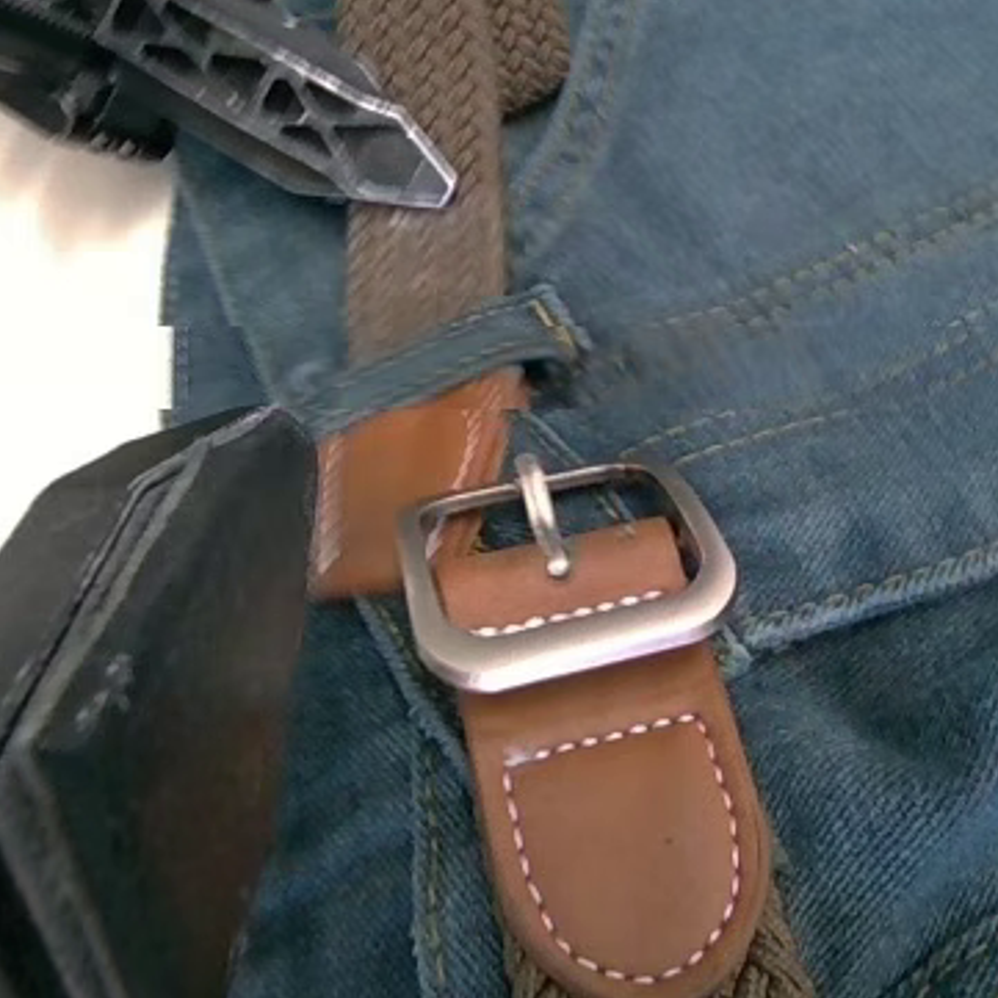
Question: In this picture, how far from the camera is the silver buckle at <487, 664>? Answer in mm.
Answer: It's roughly 127 millimeters from the lens.

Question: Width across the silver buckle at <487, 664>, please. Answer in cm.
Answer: roughly 4.0 centimeters

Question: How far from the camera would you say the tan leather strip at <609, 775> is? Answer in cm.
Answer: It's roughly 12.3 centimeters from the lens.

